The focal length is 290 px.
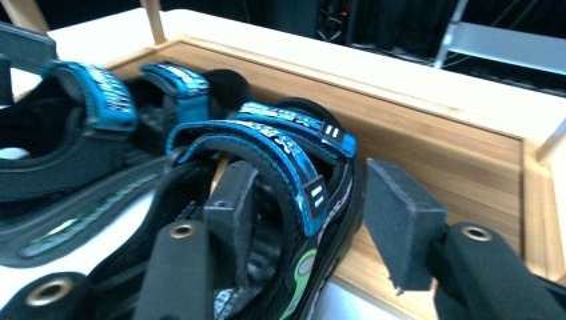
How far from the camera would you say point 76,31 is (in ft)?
1.510

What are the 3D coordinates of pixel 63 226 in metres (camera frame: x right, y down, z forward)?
(-0.127, 0.038, 0.167)

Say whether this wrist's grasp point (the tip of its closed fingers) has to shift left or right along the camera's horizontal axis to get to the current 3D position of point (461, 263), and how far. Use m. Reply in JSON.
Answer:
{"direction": "right", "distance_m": 0.028}

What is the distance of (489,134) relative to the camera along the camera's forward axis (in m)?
0.265

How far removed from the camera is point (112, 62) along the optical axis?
0.355 m

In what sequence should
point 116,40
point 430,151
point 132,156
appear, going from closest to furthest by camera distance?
point 132,156
point 430,151
point 116,40

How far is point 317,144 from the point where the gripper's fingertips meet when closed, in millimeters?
37

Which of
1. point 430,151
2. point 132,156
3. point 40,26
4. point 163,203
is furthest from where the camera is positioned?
point 40,26

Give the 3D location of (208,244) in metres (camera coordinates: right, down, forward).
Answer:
(-0.015, 0.018, 0.060)

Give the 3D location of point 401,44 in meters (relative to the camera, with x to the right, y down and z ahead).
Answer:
(0.829, -0.807, 2.020)

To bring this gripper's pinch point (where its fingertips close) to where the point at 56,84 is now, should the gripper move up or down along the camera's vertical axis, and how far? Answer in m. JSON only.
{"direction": "up", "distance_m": 0.049}

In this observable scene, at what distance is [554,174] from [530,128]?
0.082 meters

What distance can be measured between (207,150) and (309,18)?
1.599m

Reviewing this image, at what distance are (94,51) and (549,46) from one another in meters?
2.071

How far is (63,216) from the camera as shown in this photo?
0.542 ft

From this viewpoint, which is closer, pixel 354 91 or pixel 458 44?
pixel 354 91

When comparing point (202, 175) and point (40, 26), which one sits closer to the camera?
point (202, 175)

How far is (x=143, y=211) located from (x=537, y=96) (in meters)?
0.443

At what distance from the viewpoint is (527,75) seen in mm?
1741

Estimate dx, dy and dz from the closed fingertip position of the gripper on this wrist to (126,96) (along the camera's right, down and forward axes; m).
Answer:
(-0.094, -0.041, 0.044)

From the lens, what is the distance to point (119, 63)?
35.1 cm

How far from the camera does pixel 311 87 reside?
0.325 m

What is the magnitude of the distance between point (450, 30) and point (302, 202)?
1858 millimetres

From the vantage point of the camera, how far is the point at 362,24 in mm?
1890

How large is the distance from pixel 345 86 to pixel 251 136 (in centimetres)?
25.2

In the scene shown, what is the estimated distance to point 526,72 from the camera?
173.7 centimetres

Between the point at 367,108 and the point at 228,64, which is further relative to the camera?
the point at 228,64
